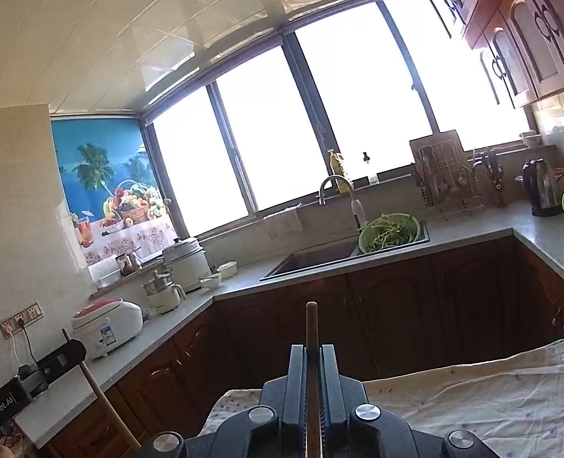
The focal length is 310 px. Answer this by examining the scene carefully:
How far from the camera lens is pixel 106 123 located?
1998 millimetres

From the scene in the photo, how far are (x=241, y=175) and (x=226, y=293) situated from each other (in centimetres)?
97.5

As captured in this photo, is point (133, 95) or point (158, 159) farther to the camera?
point (158, 159)

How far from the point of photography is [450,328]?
111.0 cm

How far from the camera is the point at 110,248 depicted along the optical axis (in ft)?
5.91

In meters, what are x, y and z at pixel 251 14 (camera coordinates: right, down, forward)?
(-0.223, -1.372, 1.595)

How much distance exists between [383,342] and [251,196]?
137.2 centimetres

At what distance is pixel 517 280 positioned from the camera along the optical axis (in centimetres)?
94.5

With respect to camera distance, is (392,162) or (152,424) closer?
(152,424)

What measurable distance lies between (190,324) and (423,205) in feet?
4.37

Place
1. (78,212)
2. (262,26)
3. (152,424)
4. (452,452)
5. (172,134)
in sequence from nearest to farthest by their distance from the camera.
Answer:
(452,452) → (152,424) → (78,212) → (262,26) → (172,134)

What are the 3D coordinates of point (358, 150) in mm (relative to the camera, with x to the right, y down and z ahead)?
(459, -493, 1826)

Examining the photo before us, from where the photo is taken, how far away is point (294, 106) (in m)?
1.95

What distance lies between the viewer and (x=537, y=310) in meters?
0.75

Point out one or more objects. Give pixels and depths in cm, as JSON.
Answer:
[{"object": "rice cooker", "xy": [107, 325], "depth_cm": 114.7}, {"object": "cloth-covered tabletop", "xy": [526, 421], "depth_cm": 27.0}]

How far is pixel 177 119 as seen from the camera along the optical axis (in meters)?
2.31

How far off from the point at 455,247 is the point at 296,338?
843 mm

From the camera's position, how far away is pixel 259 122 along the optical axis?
2.07 metres
